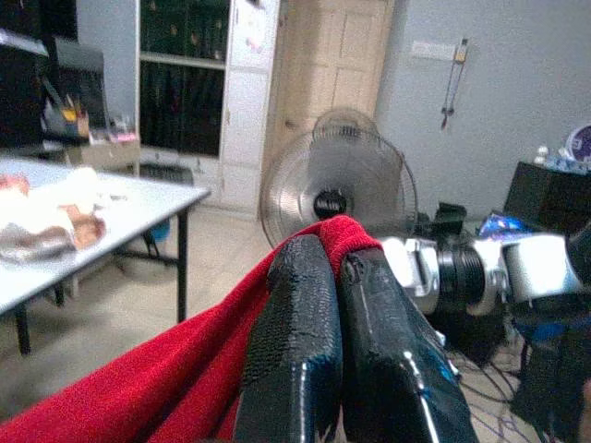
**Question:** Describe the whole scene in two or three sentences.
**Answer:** A black two-fingered gripper holds a red cloth in the foreground of an indoor room. Behind it are a large round fan, a closed door and a white and black robot arm, with cables on the floor at the right. A white table with some blurry items on it stands on the left.

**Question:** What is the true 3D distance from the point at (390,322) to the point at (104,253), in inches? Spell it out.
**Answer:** twenty-seven inches

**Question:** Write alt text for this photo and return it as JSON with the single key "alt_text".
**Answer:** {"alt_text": "A black gripper holds a red cloth in a room with a large fan, a white table and a robot arm."}

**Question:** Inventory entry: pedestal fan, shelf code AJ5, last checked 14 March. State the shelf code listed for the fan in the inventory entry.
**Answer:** AJ5

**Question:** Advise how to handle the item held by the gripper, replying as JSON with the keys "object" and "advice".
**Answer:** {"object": "red cloth", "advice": "Keep a firm pinch on the fabric and move slowly so the loose part does not snag on anything nearby."}

